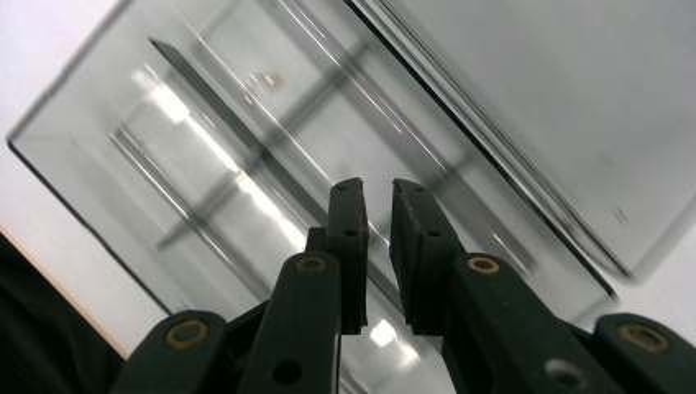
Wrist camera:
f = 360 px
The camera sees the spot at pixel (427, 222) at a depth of 7.8 cm.
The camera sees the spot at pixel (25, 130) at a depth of 17.1 cm.
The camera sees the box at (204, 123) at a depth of 16.2 cm.
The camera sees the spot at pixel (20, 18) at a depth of 16.3 cm.
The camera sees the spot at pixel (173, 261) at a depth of 17.3 cm.
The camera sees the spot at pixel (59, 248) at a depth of 17.8 cm.
